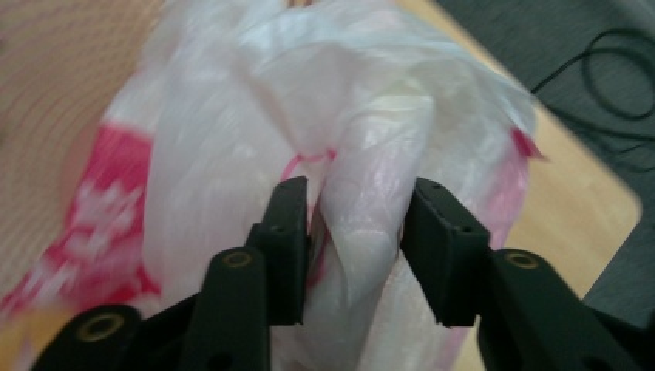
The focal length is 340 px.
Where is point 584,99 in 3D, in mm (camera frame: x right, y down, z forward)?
(853, -285, 1096)

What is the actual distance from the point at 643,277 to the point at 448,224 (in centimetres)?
141.1

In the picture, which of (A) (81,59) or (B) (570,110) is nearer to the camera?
(A) (81,59)

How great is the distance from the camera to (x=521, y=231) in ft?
1.19

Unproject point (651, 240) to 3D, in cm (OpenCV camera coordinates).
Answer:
(104.0, 17.3, 106.7)

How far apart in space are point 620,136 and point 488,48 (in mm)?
521

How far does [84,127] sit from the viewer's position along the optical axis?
328 mm

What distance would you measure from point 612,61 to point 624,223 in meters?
1.08

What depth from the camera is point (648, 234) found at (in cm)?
106.9

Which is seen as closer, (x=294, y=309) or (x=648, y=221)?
(x=294, y=309)

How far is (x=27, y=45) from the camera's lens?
33.4 cm

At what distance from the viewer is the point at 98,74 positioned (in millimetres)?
337

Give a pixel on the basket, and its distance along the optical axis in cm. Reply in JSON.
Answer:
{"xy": [47, 93], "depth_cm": 32.9}

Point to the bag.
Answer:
[308,93]

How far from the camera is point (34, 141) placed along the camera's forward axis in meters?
0.32

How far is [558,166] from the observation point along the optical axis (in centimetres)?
37.9

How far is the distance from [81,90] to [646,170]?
1494 millimetres

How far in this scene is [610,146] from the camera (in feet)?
3.56

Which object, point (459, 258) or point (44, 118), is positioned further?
point (44, 118)
